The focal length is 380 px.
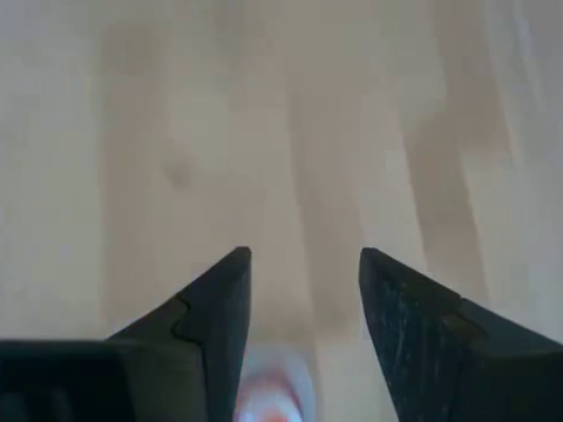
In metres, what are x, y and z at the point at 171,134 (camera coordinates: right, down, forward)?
(-0.080, -0.056, 0.272)

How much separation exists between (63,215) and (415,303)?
244mm

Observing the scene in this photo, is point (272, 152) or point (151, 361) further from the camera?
point (272, 152)

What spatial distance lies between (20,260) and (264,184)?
169 mm

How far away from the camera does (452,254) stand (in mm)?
296

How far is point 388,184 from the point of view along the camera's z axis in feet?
0.97

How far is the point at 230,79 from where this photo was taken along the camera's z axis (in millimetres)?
288

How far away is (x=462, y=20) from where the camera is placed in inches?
13.32

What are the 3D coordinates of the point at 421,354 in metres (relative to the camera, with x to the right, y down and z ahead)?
(0.027, 0.027, 0.073)

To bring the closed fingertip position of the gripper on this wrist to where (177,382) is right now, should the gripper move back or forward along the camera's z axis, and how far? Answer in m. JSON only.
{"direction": "back", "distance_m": 0.054}

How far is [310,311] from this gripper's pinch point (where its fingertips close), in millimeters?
167

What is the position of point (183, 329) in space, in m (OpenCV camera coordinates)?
(-0.017, 0.020, 0.064)

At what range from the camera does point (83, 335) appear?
0.24m

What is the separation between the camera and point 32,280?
237 millimetres

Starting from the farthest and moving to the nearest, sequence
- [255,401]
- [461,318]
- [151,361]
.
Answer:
[255,401], [461,318], [151,361]

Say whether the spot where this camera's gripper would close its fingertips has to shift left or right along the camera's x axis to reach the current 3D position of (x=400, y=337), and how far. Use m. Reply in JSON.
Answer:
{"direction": "right", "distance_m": 0.019}

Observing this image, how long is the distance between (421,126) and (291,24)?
13.4 cm

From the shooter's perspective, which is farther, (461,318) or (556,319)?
(556,319)

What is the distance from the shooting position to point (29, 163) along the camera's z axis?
24.9cm

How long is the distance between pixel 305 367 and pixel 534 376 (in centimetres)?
23.1

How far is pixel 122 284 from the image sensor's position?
247 millimetres

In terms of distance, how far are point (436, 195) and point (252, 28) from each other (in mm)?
196

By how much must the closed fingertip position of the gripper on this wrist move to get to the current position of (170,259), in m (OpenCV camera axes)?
(-0.082, 0.015, 0.146)

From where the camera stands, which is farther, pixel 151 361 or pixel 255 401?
pixel 255 401

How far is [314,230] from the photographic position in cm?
27.9

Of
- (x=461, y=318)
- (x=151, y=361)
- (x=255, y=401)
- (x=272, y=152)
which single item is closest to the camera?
(x=151, y=361)

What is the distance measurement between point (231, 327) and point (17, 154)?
241mm
